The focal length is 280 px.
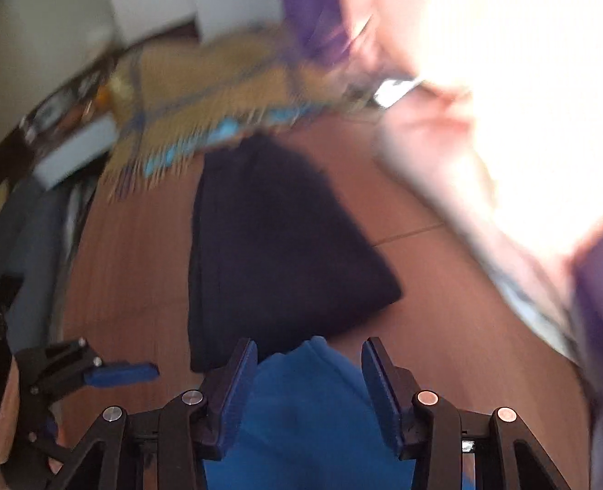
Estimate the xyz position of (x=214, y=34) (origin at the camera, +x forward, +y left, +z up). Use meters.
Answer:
(0.572, 0.235, 0.569)

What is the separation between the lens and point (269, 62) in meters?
0.473

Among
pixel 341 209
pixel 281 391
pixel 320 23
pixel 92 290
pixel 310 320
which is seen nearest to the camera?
pixel 281 391

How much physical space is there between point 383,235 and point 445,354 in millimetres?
137

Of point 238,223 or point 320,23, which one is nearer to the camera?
point 238,223

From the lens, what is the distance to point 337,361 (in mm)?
158

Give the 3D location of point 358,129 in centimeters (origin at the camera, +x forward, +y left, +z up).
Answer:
(41.8, -9.0, 18.6)

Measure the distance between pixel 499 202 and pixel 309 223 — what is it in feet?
0.678

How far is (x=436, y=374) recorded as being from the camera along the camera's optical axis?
7.79 inches

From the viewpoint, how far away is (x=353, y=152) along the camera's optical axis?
15.04 inches

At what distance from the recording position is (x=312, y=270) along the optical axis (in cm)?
22.5

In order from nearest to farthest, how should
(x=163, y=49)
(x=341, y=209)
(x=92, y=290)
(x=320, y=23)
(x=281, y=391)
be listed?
(x=281, y=391) < (x=341, y=209) < (x=92, y=290) < (x=320, y=23) < (x=163, y=49)

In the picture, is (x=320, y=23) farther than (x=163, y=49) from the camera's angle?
No

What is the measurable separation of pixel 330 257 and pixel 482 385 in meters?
0.176

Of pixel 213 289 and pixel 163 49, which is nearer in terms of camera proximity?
pixel 213 289

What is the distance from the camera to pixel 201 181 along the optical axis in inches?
12.77

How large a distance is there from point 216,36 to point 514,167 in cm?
73.7

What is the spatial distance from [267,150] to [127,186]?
297mm

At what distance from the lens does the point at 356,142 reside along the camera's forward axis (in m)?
0.397

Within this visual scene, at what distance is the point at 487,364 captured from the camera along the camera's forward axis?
194 mm

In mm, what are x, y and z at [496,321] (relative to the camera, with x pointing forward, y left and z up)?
(215, -186, -69)

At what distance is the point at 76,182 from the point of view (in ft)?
3.010

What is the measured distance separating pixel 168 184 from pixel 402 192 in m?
0.338
